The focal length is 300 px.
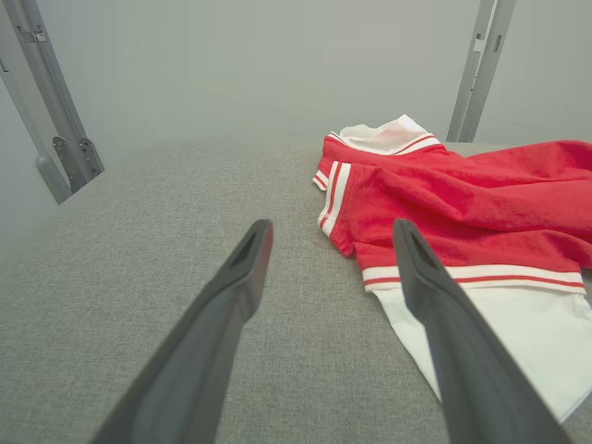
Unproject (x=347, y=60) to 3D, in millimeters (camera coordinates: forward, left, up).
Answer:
(682, -121, 379)

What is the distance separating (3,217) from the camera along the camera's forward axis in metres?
0.635

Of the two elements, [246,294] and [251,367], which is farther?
[251,367]

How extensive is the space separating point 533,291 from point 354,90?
0.639m

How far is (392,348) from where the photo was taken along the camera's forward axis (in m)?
0.190

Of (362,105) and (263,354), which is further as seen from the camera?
(362,105)

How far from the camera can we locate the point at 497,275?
21.3 cm

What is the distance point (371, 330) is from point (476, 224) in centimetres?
12.6

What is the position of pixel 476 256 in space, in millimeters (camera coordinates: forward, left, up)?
(222, -141, -27)

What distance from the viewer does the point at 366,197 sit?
254 mm

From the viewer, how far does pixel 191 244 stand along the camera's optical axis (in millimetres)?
272

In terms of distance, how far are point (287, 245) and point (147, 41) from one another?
2.281 feet

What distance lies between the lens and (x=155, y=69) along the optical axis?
2.390ft

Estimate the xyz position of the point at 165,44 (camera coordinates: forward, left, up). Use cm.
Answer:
(69.4, 29.9, 40.8)

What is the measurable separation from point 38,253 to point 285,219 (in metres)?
0.225

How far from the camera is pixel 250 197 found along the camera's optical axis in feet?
1.070

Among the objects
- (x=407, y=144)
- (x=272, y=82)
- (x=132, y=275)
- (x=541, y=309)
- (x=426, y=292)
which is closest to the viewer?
(x=426, y=292)

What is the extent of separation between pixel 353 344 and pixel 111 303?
176mm

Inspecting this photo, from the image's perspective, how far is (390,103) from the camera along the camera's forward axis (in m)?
0.731

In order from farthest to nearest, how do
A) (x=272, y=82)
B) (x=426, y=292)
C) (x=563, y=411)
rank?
(x=272, y=82) → (x=563, y=411) → (x=426, y=292)

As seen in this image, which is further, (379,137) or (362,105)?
(362,105)

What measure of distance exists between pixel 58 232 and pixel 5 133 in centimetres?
52.1

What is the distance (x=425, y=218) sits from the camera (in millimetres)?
251
